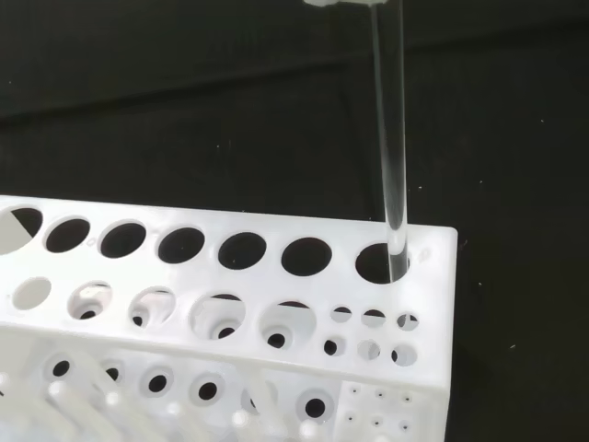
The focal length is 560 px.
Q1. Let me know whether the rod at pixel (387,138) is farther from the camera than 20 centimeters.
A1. Yes.

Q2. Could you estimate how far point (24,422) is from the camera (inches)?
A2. About 11.3 inches.

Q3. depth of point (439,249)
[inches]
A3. About 8.9 inches.

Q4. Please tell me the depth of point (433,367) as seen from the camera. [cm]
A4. About 19.6 centimeters.

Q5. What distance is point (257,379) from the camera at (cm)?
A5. About 22.4 centimeters.

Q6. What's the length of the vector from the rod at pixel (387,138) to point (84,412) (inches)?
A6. About 10.3 inches.

